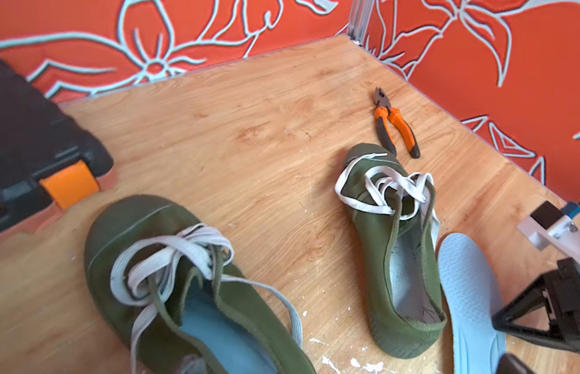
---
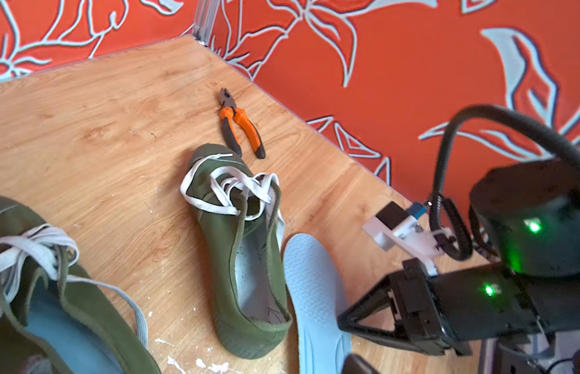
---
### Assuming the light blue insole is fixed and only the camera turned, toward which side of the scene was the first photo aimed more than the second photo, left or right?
left

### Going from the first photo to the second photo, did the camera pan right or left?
right

